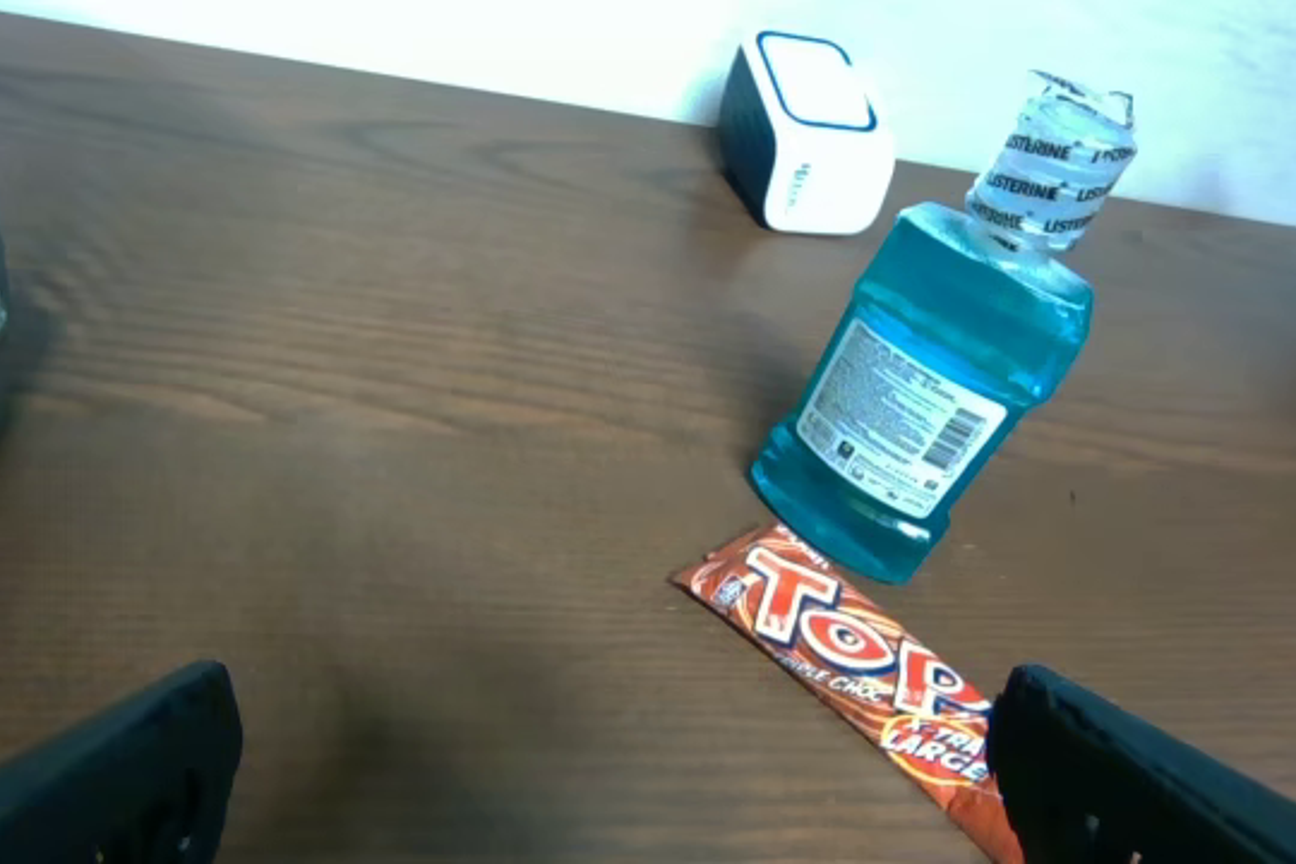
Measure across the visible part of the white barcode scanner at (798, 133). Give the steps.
Real size ≈ 12.1 cm
Opposite edges: (718, 122), (892, 147)
Size in pixels = √((892 - 718)² + (147 - 122)²) = 176 px
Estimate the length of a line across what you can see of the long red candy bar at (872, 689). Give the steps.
Real size ≈ 3.6 cm
Opposite edges: (847, 719), (915, 641)
Size in pixels = √((915 - 847)² + (719 - 641)²) = 103 px
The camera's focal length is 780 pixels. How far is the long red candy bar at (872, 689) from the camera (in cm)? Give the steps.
Distance = focal length × real size / size in pixels = 780 × 3.6 / 103 = 27.3 cm
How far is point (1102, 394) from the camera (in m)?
0.452
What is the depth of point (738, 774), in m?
0.242
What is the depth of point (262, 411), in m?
0.305
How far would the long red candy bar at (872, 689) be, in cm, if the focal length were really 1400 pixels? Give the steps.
Distance = focal length × real size / size in pixels = 1400 × 3.6 / 103 = 48.9 cm
